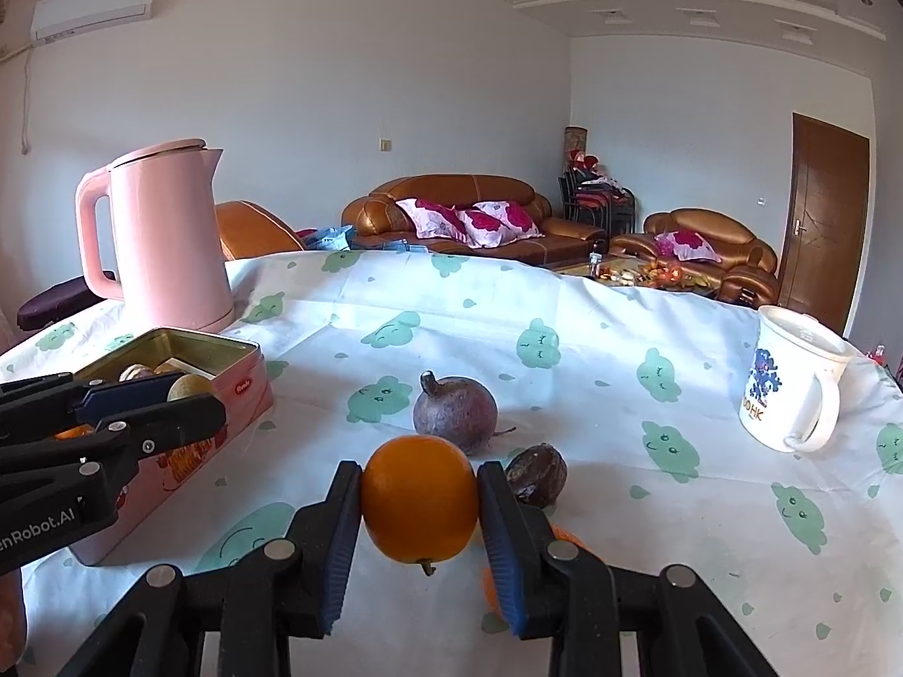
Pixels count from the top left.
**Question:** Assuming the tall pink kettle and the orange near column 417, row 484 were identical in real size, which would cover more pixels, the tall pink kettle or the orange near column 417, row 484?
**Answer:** The orange.

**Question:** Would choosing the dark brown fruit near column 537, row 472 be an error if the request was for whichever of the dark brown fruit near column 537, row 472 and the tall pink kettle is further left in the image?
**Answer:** Yes.

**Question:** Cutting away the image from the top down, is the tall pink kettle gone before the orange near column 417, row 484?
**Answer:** Yes.

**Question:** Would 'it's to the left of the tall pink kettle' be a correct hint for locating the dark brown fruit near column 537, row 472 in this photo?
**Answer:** No.

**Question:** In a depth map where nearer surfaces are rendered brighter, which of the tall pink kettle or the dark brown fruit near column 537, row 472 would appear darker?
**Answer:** The tall pink kettle.

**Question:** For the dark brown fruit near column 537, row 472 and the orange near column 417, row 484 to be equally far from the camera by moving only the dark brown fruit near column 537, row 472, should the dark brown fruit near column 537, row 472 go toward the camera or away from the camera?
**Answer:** Toward the camera.

